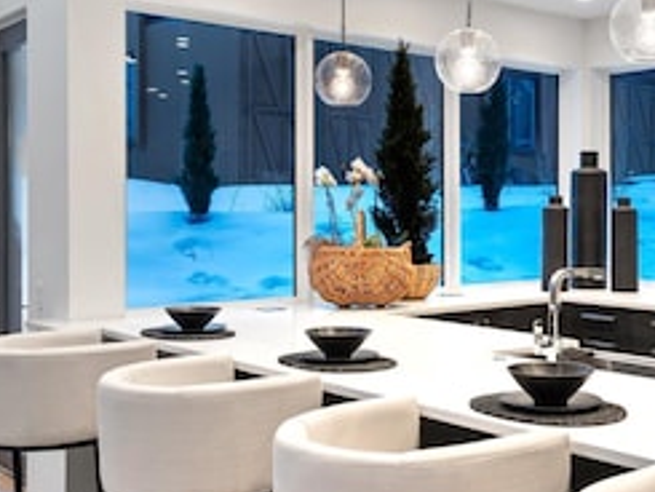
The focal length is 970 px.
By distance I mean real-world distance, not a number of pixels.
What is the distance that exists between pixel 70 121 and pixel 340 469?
2.71 metres

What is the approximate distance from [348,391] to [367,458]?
2.87 ft

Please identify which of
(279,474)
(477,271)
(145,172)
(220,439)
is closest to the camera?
(279,474)

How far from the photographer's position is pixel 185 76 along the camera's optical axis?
4783 mm

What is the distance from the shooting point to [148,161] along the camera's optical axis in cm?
469

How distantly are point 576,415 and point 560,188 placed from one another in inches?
166

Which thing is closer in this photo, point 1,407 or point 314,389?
point 314,389

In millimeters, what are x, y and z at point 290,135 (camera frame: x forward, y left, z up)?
(5012, 175, 565)

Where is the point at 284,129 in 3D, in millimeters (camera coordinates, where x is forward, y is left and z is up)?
(5008, 201, 591)

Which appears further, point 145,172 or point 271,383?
point 145,172

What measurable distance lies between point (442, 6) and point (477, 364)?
9.52 ft

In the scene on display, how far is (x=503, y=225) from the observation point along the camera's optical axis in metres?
5.95

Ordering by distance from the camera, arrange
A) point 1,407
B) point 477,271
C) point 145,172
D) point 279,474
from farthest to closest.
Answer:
point 477,271 → point 145,172 → point 1,407 → point 279,474

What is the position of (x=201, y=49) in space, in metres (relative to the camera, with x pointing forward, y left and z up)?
(4.80, 0.58, 0.95)

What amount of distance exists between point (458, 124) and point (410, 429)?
3.49 metres

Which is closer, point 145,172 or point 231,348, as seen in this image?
point 231,348

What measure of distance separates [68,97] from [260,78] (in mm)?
1113

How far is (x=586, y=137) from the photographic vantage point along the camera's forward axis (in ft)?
19.6

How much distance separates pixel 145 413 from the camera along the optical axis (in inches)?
98.6

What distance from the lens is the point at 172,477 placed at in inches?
98.1

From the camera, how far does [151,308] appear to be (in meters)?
4.61

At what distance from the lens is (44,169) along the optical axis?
437cm

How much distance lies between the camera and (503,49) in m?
5.54
